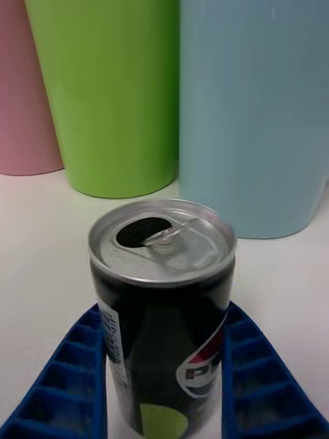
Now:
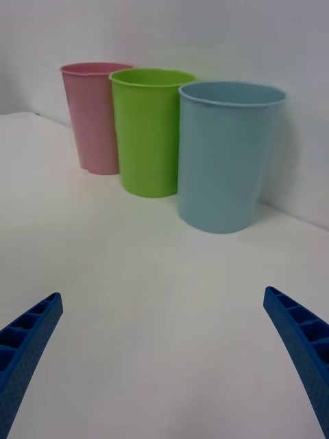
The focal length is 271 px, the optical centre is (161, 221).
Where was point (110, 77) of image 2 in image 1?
out of view
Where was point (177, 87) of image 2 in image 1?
out of view
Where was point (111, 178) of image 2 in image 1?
[47, 179]
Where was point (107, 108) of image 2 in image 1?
[17, 42]
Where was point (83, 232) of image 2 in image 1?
[0, 294]
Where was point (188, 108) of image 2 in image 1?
out of view
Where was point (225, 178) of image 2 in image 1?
[303, 120]
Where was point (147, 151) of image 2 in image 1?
[113, 107]
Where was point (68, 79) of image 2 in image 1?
out of view
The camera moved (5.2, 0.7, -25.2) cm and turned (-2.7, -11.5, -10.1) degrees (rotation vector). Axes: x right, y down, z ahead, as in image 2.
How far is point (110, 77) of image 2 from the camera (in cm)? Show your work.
In image 1: out of view, so can't triangulate
Depth ≈ 47.3 cm
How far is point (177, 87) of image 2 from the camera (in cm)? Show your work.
In image 1: out of view, so can't triangulate
Depth ≈ 43.8 cm
